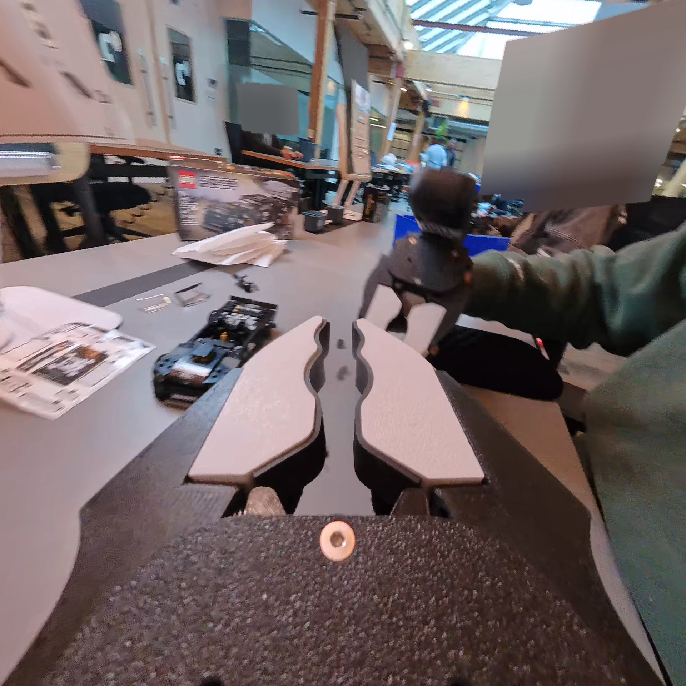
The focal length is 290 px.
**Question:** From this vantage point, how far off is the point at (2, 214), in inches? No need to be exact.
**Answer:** ~55in

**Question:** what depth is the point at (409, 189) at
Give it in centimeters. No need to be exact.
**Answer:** ~20cm

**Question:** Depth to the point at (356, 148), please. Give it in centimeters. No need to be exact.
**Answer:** ~115cm

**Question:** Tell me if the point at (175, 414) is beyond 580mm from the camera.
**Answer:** no

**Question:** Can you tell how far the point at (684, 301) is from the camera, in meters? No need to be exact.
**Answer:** ~0.29m

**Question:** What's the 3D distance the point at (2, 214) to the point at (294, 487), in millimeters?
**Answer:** ~2202mm

